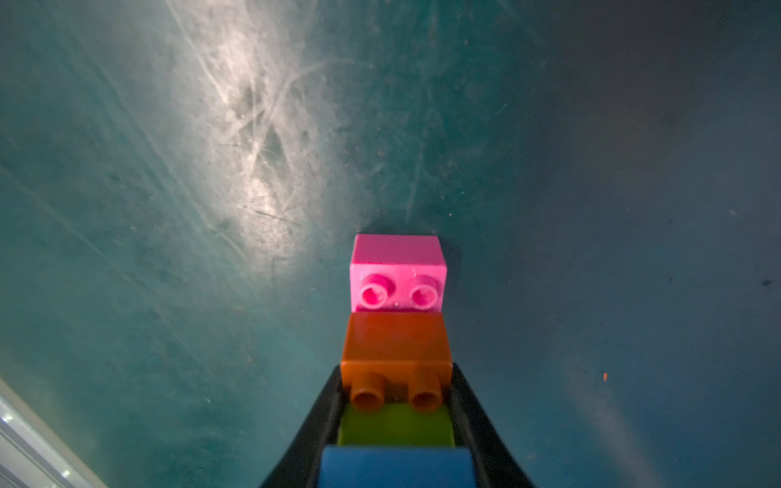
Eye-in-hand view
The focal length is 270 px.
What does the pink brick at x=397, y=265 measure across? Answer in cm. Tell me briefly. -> Roughly 3.0 centimeters.
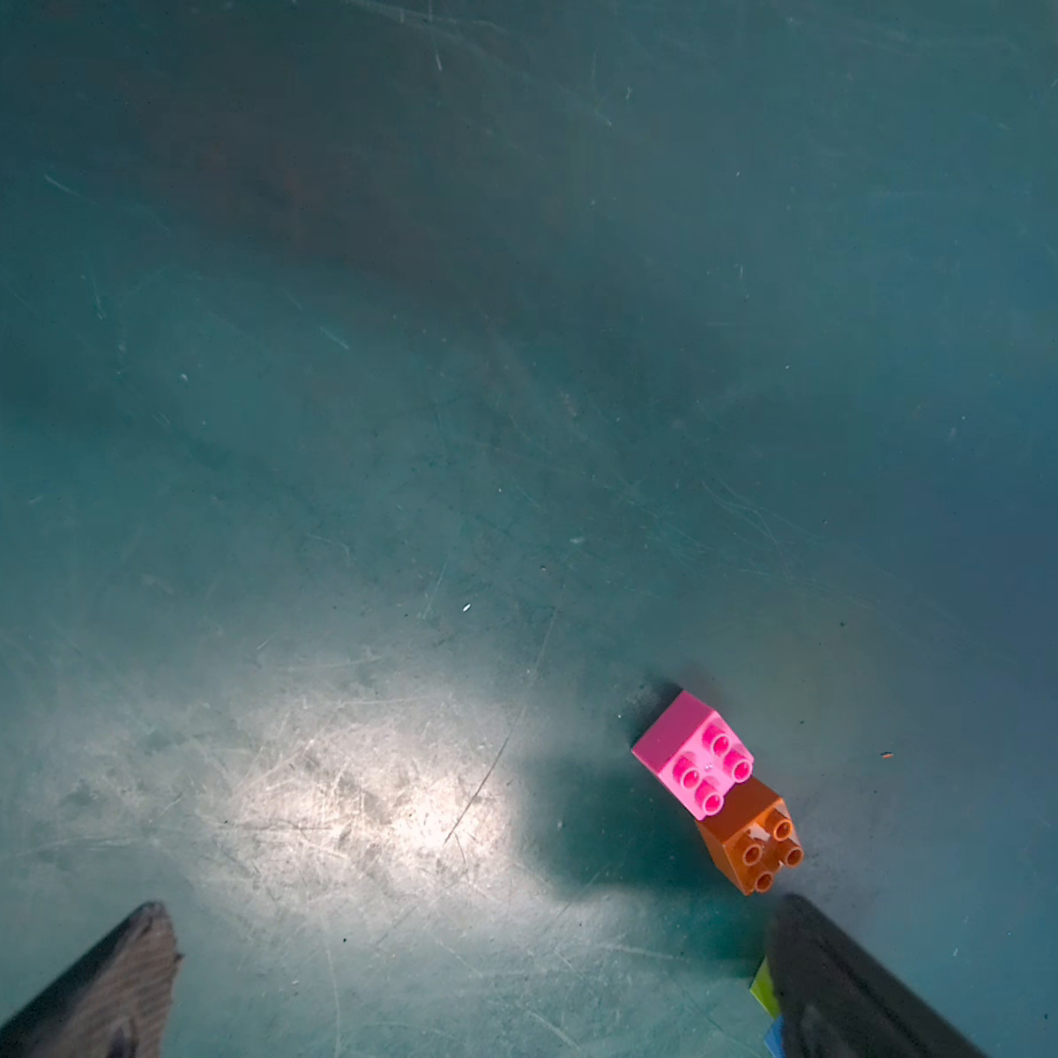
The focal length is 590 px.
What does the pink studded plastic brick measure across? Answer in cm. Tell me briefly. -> Roughly 3.7 centimeters.
